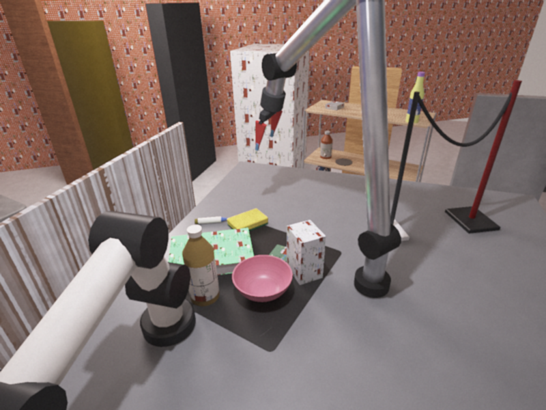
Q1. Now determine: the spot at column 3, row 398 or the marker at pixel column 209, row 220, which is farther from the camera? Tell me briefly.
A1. The marker at pixel column 209, row 220, I'd say.

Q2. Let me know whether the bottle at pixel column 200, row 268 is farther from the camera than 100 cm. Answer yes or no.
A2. No

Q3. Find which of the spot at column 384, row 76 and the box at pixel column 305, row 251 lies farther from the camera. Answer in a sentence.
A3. The box at pixel column 305, row 251 is further away.

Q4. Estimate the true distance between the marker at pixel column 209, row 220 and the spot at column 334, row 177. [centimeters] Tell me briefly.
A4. Roughly 54.6 cm.

